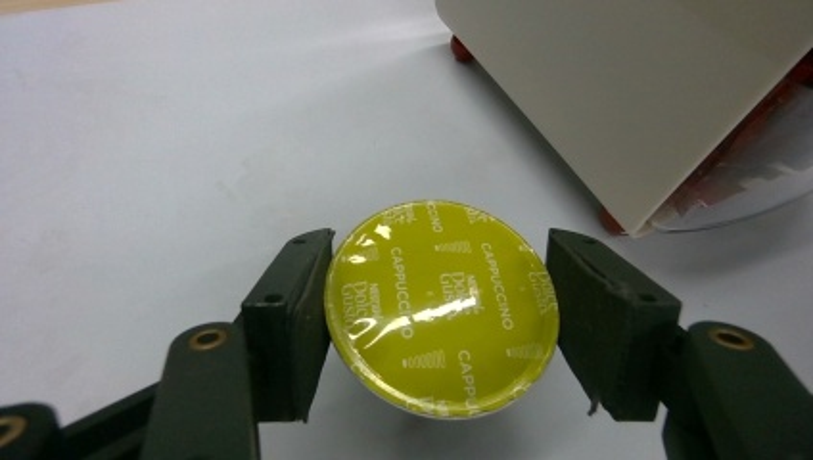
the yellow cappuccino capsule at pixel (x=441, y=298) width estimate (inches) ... 2.0
